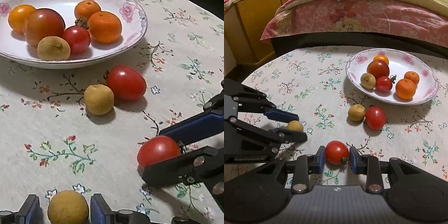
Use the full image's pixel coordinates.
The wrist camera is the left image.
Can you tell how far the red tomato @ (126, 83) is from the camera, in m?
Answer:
0.215 m
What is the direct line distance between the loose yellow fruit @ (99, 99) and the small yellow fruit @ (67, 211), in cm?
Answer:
9.4 cm
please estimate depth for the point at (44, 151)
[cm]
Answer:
18.6 cm
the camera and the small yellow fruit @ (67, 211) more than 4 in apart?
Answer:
Yes
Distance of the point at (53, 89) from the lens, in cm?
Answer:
22.9 cm
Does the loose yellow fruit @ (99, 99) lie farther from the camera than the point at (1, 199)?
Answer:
Yes
